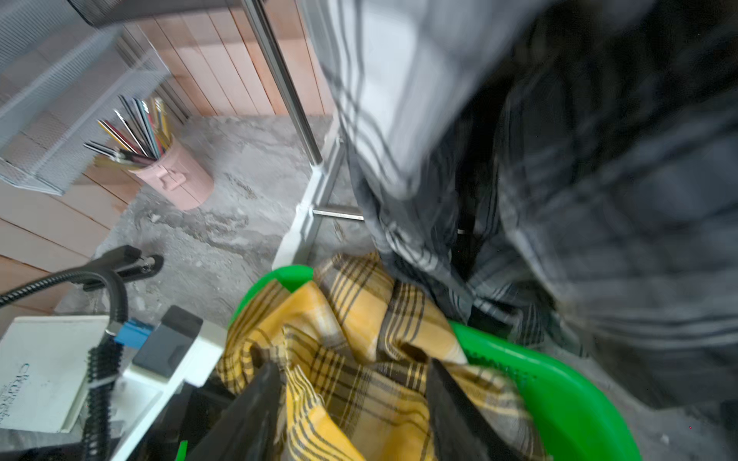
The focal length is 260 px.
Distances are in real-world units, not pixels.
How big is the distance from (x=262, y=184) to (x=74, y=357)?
40.1cm

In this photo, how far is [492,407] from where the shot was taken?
231mm

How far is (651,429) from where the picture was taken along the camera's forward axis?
264 mm

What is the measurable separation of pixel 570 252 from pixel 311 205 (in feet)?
1.204

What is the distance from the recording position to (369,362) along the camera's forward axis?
275mm

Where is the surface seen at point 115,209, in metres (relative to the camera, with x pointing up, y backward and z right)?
(0.040, -0.616, -0.571)

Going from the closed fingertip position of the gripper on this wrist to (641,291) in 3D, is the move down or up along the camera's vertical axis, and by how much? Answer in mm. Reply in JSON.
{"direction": "up", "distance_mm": 27}

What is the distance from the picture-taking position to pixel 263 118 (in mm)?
661

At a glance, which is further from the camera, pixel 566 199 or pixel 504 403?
pixel 504 403

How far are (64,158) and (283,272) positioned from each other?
0.439 metres

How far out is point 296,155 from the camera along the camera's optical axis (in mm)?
567

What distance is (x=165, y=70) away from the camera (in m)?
0.583

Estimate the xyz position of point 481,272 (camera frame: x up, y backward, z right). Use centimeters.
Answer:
(-4.3, -26.4, 13.0)

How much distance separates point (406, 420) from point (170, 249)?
0.502 metres

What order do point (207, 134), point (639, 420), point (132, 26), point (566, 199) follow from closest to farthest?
point (566, 199) → point (639, 420) → point (132, 26) → point (207, 134)

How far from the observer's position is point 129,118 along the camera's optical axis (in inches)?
19.33

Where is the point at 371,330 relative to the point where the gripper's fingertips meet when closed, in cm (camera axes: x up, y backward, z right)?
(-4.9, -17.3, 1.8)

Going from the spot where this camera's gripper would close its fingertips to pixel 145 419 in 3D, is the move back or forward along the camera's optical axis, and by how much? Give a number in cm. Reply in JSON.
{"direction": "forward", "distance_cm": 7.1}

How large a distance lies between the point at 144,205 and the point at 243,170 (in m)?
0.240

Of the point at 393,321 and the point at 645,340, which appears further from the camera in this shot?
the point at 393,321

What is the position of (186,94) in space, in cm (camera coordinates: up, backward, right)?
(32.4, -67.3, -43.6)

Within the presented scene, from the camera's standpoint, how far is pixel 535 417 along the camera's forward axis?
249 mm

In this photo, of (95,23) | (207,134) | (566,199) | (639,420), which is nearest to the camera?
(566,199)

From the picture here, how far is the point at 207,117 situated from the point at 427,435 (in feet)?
2.686

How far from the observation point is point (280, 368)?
24.8cm

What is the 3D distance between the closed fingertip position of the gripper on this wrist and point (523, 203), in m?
0.116
